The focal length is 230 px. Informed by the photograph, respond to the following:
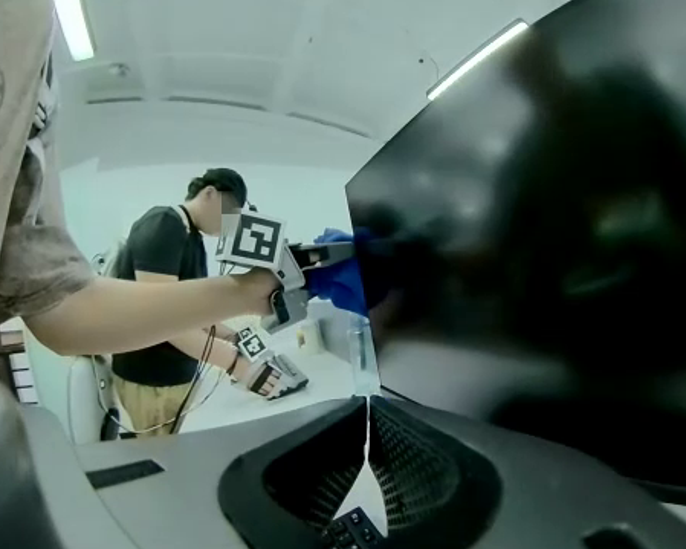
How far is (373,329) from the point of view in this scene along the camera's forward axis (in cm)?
35.9

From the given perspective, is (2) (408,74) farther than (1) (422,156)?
Yes

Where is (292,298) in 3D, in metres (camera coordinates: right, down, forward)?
(-0.071, 0.034, 0.320)

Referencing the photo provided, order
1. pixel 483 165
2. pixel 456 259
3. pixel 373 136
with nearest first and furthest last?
pixel 483 165 → pixel 456 259 → pixel 373 136

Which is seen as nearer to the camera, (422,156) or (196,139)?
(422,156)

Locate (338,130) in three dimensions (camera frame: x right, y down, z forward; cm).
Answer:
(-9.7, -195.1, 286.9)

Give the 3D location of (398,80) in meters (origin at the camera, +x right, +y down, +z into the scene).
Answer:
(0.600, -2.350, 2.261)

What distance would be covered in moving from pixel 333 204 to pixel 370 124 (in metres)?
1.558

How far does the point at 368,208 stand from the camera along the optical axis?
31.9 centimetres

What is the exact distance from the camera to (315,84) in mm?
2328

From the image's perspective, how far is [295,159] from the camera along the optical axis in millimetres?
2497

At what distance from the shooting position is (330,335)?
3.504 ft

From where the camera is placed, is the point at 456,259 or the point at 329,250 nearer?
the point at 456,259

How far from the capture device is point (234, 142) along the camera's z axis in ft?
7.345

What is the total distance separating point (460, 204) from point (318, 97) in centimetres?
322.0

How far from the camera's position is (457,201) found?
7.39 inches

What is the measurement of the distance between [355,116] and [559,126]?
138.18 inches

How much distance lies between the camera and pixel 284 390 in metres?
0.670

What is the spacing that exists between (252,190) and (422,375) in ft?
7.821

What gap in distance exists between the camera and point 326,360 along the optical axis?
1.001m

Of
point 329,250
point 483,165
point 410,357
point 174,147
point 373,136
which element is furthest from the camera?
point 373,136

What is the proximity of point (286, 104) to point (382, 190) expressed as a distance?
2.976 m

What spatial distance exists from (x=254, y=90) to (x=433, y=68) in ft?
6.939
